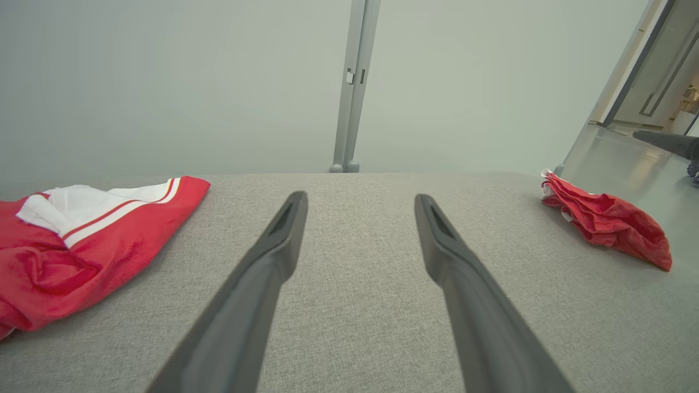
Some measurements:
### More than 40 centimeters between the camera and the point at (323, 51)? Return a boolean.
true

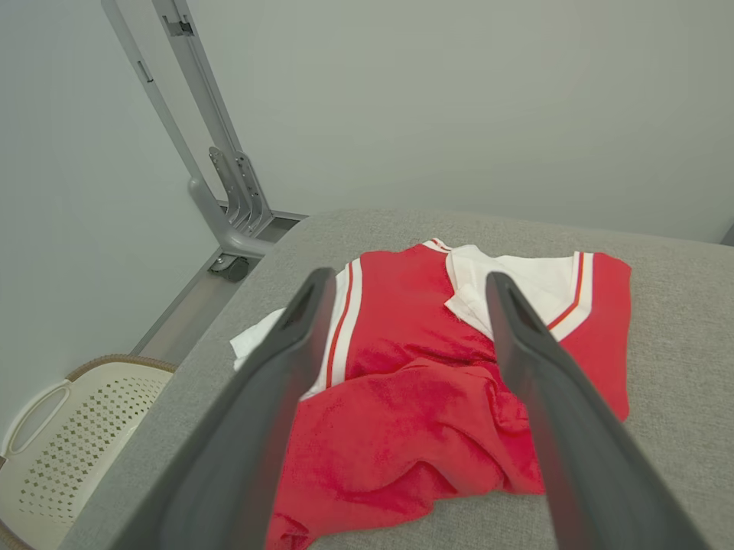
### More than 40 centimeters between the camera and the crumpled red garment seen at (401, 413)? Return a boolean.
false

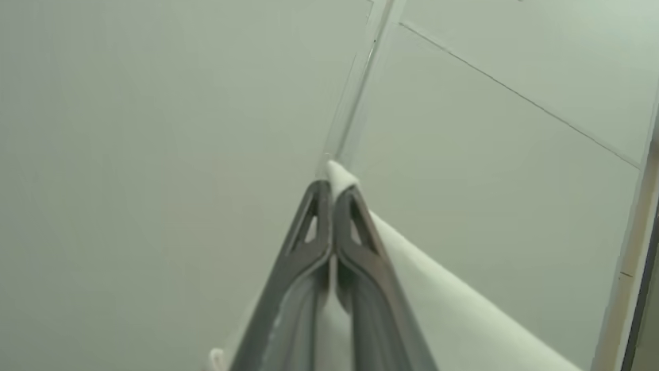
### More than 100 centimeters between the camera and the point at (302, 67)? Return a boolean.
false

